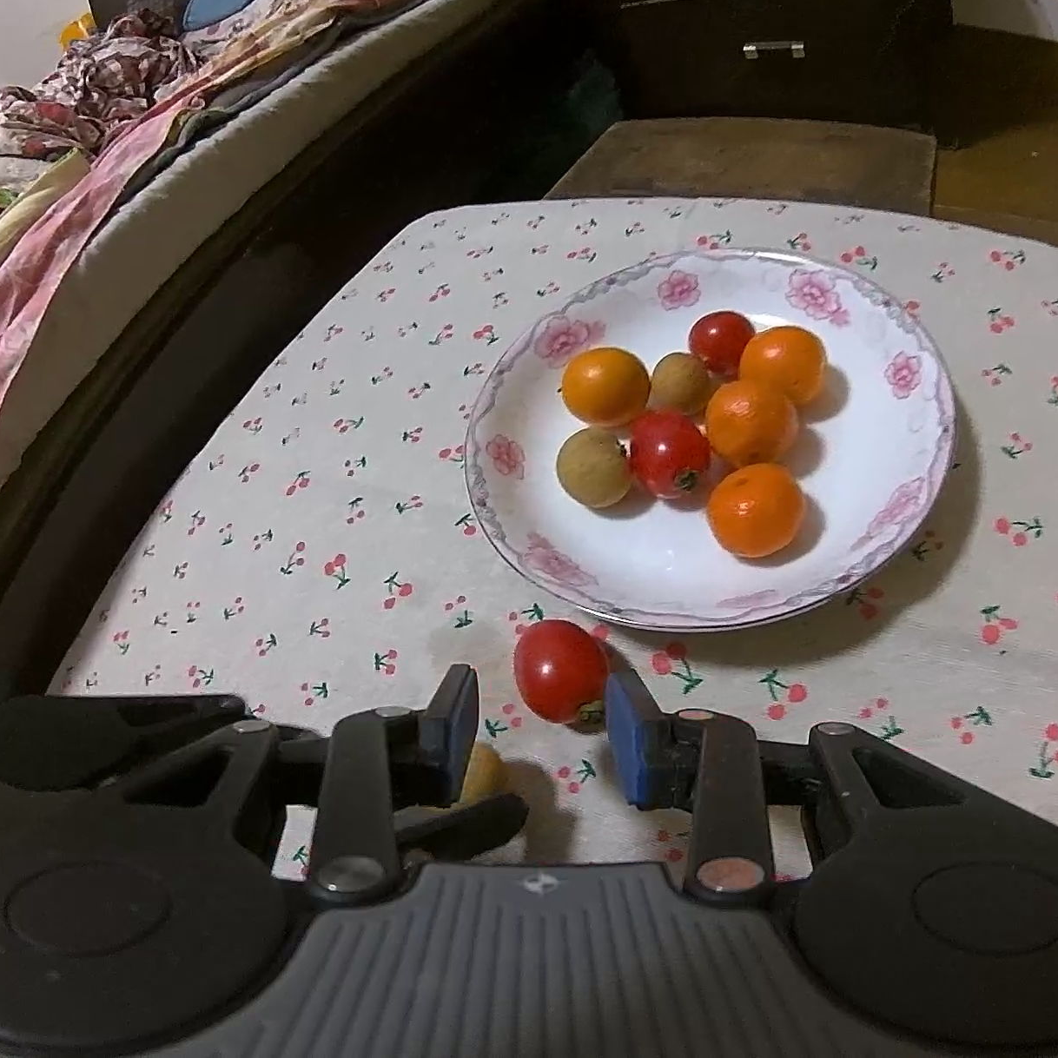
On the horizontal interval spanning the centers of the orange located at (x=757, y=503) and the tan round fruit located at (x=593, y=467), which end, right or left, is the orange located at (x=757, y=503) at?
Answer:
Right
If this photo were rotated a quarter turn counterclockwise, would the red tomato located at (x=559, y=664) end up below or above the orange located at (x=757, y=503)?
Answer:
Below
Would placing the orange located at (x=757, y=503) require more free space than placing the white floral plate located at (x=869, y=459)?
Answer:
No
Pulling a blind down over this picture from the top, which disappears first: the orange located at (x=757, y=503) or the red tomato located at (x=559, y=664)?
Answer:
The orange
